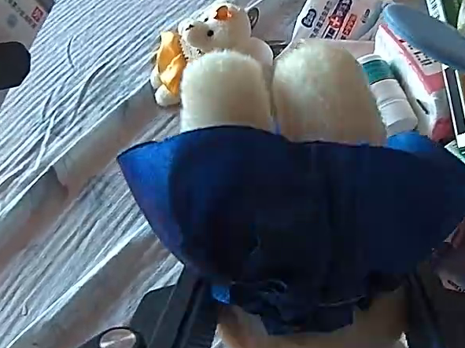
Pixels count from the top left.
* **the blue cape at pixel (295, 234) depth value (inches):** 3
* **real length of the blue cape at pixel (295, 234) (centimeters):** 6
